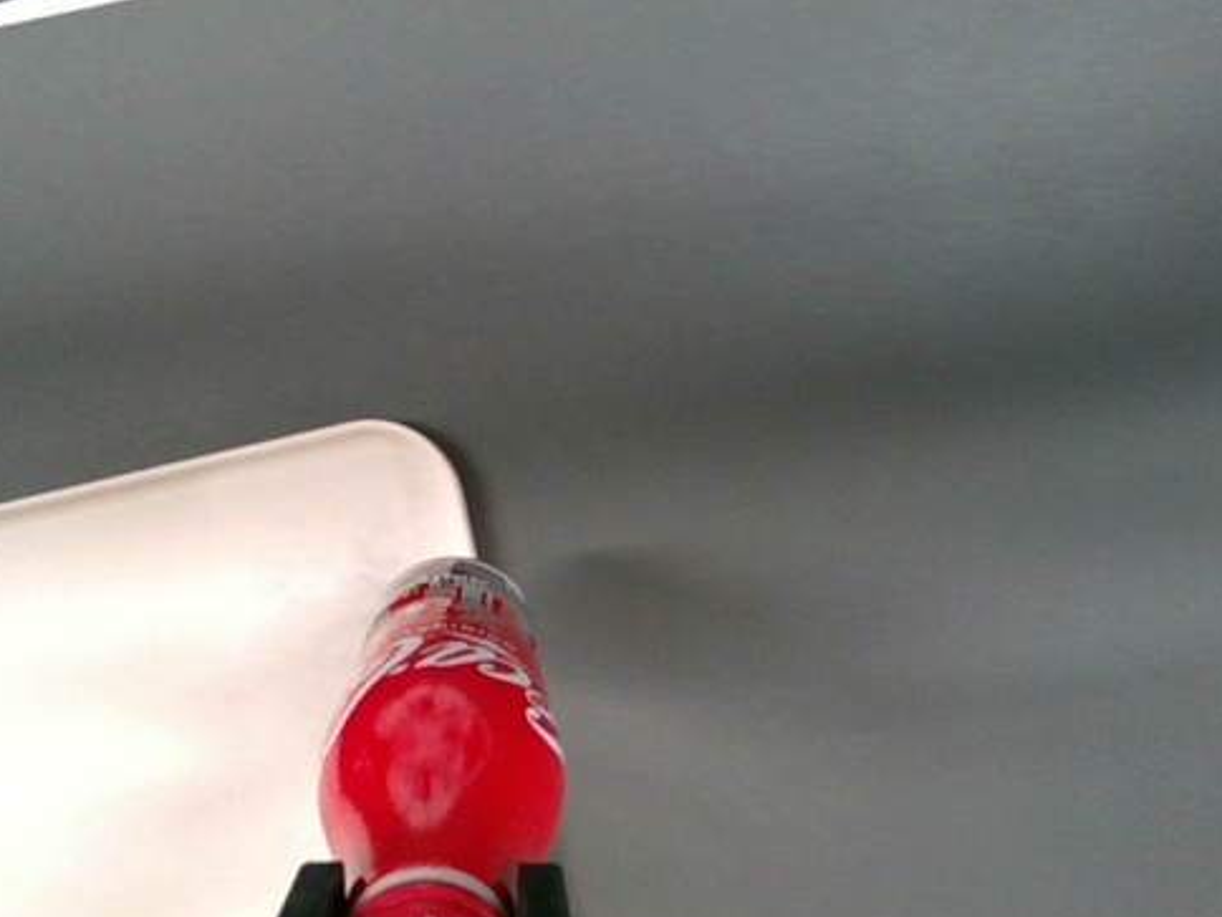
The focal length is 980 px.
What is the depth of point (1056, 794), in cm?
36.8
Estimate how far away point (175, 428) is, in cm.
37.8
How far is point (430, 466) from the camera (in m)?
0.368
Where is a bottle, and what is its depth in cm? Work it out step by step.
Position in the image: (443, 766)
Opposite edges: (329, 839), (554, 839)
Size in the image = 554 - 329 = 225 px
Actual size ~ 4.0 cm
Distance = focal length * actual size / size in the image = 980 * 4.0 / 225 = 17.4 cm
